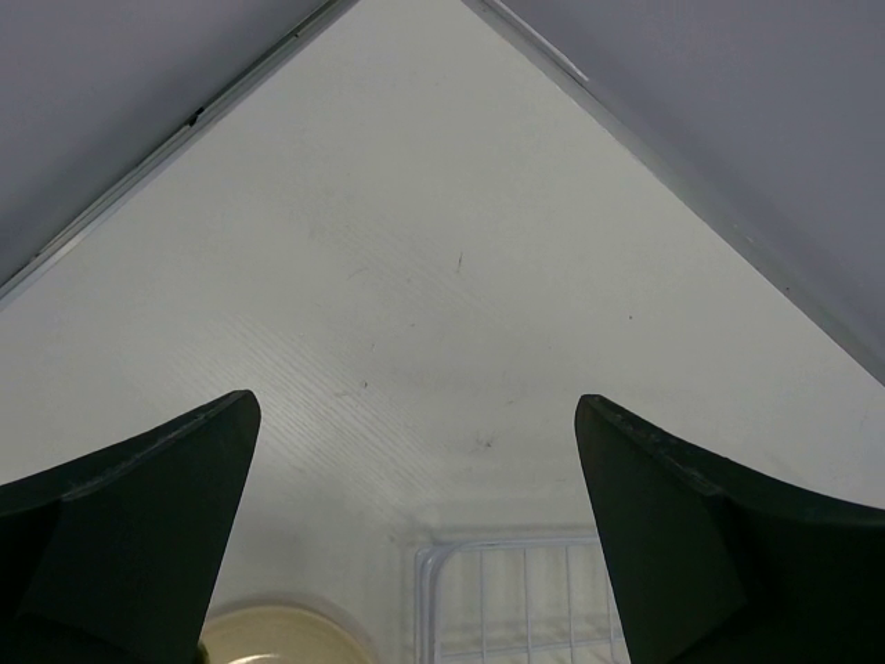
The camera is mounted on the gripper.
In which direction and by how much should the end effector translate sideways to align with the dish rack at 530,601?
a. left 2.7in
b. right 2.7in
b.
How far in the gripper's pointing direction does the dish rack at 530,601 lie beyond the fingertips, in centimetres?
1.3cm
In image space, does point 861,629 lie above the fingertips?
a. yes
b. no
b.
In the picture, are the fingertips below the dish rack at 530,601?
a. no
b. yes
a.
